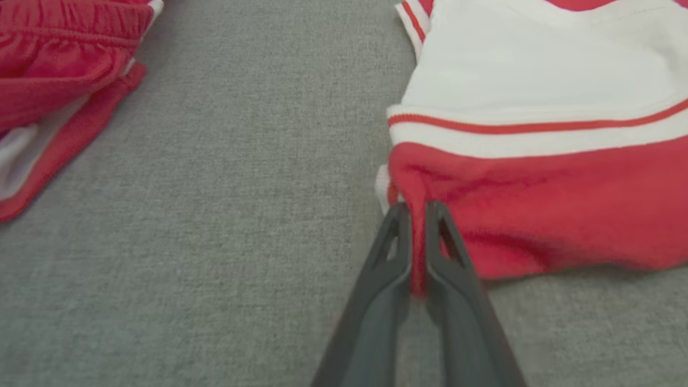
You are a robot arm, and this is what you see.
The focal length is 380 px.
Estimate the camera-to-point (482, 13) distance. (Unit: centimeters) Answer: 17.4 centimeters
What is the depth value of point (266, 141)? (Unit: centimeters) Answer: 15.4 centimeters
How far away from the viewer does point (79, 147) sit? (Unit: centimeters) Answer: 16.0 centimeters
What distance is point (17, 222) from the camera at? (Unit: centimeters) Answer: 14.4 centimeters
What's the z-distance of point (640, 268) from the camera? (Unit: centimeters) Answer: 9.9 centimeters
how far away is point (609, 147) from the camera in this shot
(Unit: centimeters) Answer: 11.5 centimeters
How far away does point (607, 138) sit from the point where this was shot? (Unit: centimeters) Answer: 11.7 centimeters
